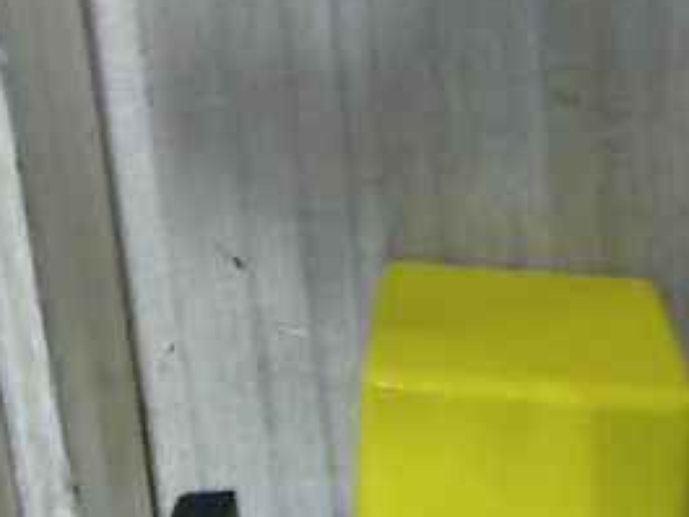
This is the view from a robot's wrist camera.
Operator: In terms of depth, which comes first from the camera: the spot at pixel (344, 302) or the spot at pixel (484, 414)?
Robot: The spot at pixel (484, 414)
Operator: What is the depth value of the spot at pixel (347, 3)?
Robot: 8.1 inches
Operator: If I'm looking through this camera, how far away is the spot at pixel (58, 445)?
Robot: 7.7 inches
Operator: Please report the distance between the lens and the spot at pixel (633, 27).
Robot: 8.0 inches
